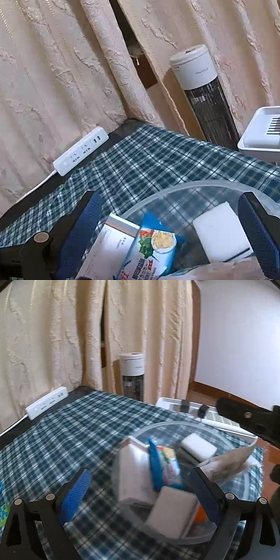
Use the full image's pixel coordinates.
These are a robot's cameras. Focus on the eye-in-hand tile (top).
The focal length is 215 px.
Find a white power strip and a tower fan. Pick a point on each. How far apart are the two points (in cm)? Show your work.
White power strip: pixel (81, 154), depth ≈ 58.5 cm
Tower fan: pixel (202, 95), depth ≈ 63.1 cm
Difference across the image ≈ 39.6 cm
Depth difference = 63.1 - 58.5 = 4.6 cm
Distance = sqrt(difference across the image^2 + depth difference^2) = sqrt(39.6^2 + 4.6^2) = 39.9 cm
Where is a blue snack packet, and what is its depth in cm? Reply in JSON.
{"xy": [150, 258], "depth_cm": 19.1}
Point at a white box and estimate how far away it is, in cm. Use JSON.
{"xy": [105, 248], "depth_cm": 20.5}
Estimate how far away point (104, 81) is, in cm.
59.6
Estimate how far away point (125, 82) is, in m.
0.57
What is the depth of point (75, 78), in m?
0.54
